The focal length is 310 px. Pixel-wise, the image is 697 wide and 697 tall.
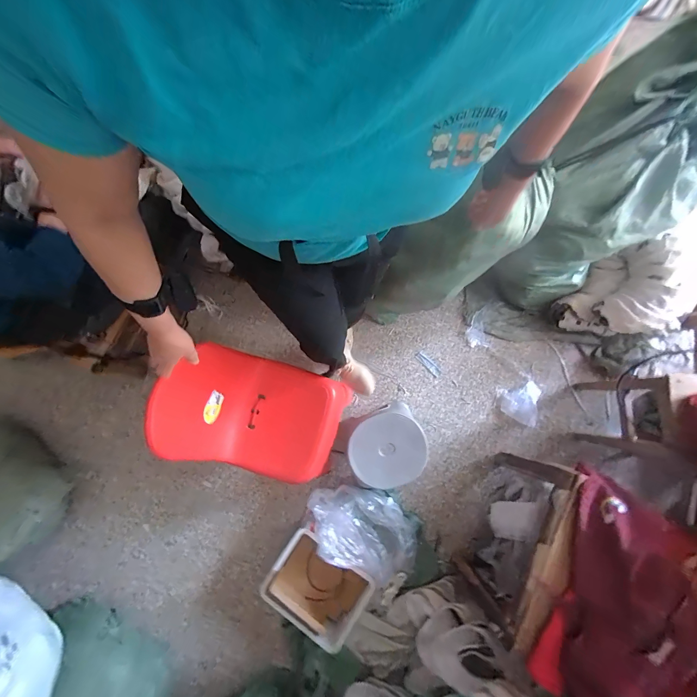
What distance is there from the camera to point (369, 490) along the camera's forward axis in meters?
1.146

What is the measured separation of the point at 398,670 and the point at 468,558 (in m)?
0.395

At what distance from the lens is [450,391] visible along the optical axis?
1.283 meters

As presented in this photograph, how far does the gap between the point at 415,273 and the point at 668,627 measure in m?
0.956

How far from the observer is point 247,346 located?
1321mm

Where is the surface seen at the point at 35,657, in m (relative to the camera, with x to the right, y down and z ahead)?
(-0.856, 0.844, 0.857)

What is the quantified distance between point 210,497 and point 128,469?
1.221 ft

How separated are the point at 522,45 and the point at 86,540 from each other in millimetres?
1687

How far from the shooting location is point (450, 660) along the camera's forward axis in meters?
0.863

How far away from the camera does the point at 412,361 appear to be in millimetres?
1305

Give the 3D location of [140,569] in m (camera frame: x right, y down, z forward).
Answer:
(-0.761, 0.809, 1.147)

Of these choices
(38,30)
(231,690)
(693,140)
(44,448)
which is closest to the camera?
(38,30)

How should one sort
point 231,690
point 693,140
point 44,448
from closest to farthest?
point 693,140
point 231,690
point 44,448

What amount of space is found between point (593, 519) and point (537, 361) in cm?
67.7

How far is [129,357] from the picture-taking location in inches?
47.75

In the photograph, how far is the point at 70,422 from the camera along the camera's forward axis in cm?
123.8

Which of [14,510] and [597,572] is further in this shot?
[14,510]

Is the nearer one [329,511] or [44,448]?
[329,511]

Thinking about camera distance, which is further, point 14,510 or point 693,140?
point 14,510

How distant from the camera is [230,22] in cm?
15.6

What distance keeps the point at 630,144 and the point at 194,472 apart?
1.794 m

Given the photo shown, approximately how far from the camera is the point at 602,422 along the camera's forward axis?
4.008 feet

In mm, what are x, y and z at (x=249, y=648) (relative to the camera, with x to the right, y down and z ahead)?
(-359, 1090, 1139)
